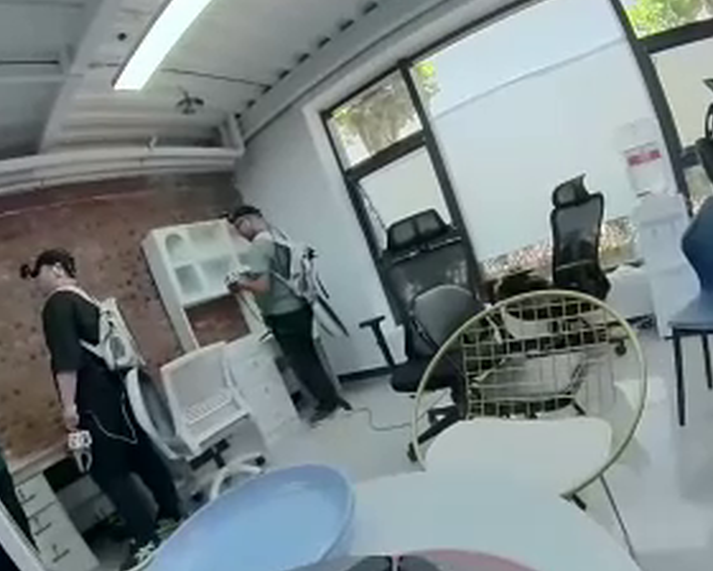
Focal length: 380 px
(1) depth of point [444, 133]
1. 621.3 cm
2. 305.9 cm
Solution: 2
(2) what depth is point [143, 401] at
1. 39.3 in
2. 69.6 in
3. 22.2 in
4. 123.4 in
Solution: 2
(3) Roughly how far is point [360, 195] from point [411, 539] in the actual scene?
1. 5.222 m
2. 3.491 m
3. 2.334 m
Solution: 2
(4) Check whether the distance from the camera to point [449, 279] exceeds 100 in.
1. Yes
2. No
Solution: 2
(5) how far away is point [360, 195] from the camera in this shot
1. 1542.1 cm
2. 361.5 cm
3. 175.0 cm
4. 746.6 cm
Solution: 2
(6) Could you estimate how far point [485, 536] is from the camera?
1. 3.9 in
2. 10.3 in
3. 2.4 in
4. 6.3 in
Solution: 2
